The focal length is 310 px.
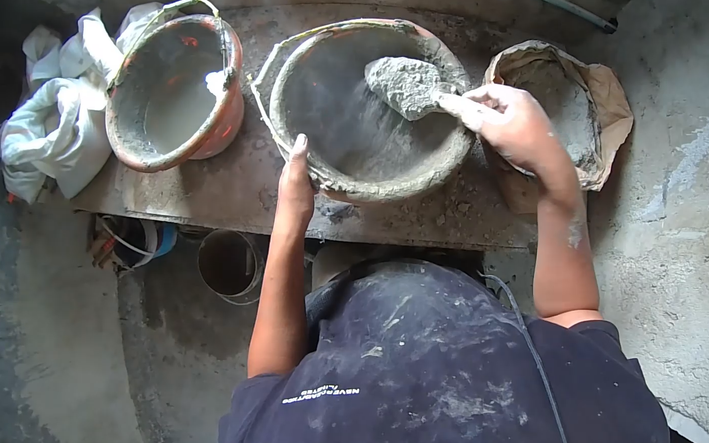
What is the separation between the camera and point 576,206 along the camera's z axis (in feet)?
0.902

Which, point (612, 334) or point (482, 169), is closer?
point (612, 334)

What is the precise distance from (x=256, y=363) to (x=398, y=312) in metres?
0.223

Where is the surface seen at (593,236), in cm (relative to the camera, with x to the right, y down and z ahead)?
(53.9, 3.7, 55.1)

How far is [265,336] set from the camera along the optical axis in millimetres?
408

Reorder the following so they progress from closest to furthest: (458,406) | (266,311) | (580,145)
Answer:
(458,406) → (266,311) → (580,145)

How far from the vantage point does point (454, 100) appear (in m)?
0.361

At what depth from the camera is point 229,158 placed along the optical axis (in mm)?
605

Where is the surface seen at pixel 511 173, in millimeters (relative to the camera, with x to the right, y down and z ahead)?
(280, -86, 502)

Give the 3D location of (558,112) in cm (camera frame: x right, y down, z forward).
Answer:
(41.3, -22.2, 50.5)

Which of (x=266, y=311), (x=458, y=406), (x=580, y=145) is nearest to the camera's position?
(x=458, y=406)

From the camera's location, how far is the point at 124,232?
1.102 meters

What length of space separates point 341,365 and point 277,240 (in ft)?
0.661

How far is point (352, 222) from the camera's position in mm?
593

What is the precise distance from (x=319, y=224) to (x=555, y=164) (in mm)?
436

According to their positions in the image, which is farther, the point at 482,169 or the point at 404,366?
the point at 482,169

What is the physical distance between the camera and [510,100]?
0.295 metres

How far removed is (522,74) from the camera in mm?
469

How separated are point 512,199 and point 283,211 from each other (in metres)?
0.418

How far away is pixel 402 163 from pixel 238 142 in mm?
343

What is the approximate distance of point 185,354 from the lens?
4.599ft

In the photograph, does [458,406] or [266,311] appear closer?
[458,406]

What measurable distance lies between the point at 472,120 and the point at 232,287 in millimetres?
1249
